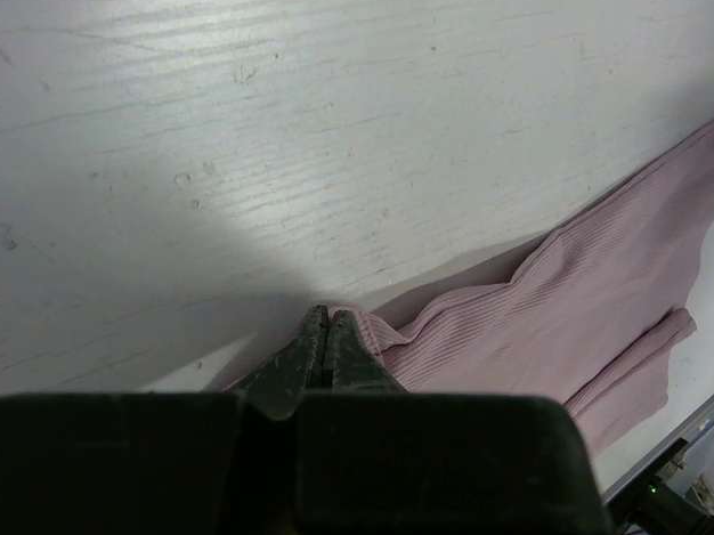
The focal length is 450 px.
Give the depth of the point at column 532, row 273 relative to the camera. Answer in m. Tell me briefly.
Maybe 0.218 metres.
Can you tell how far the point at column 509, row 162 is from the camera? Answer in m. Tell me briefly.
About 0.185 metres from the camera.
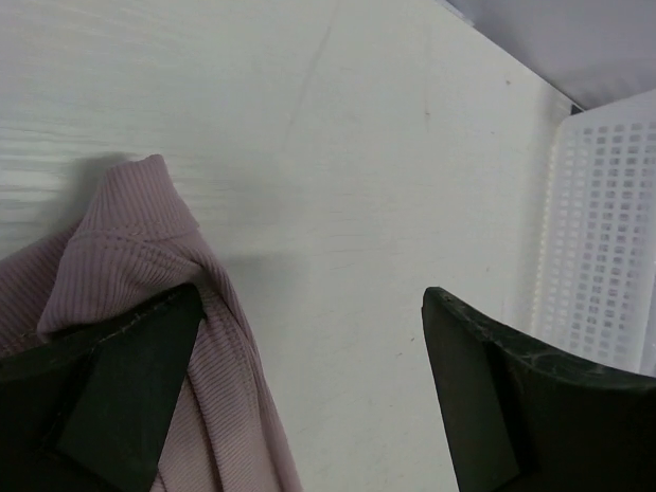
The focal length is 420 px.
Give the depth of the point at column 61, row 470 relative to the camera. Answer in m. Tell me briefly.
Maybe 0.076 metres.
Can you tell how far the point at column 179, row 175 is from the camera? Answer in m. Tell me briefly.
About 0.141 metres from the camera.
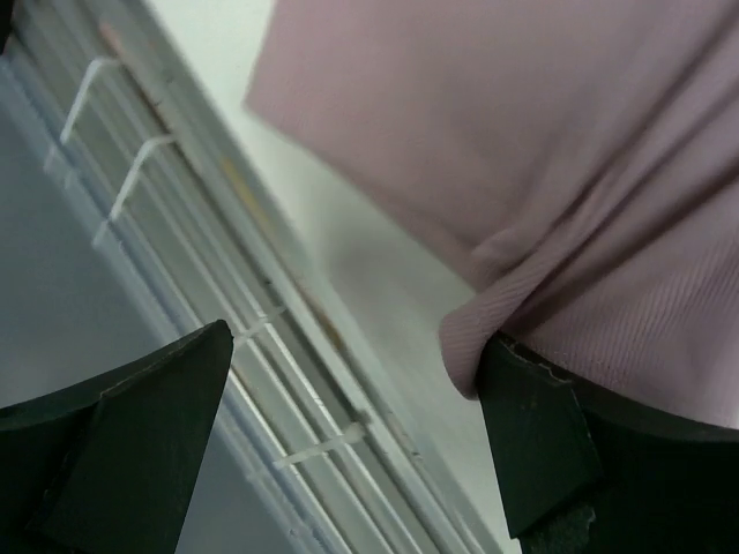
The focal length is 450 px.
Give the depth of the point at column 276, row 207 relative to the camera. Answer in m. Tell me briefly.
Maybe 0.187 metres.
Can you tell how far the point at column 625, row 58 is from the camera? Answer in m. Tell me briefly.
About 0.111 metres from the camera.
